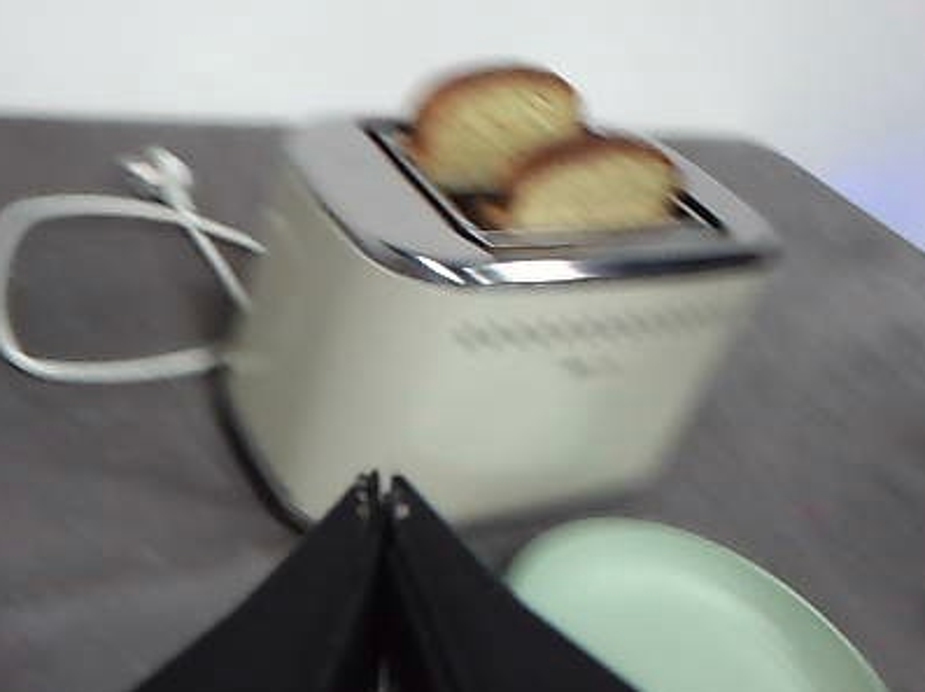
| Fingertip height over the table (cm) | 29.8 |
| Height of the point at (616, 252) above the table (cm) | 18.5 |
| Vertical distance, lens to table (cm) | 38.9 |
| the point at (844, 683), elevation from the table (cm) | 1.6 |
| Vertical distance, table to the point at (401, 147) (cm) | 18.3 |
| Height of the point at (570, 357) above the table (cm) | 13.5 |
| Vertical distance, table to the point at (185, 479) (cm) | 0.0 |
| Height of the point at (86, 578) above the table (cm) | 0.0 |
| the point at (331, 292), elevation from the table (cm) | 14.3 |
